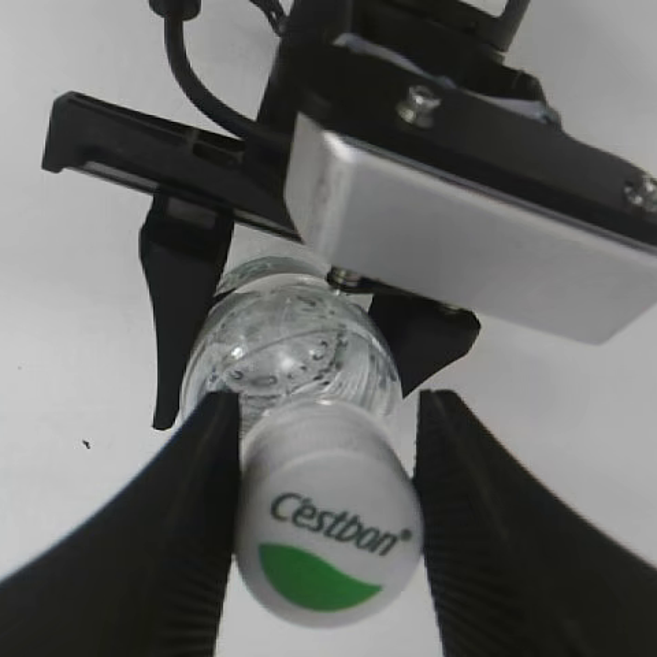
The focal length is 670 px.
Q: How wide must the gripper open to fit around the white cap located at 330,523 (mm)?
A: Around 29 millimetres, I'd say.
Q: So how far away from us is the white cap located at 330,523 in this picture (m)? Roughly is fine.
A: Looks like 0.11 metres.
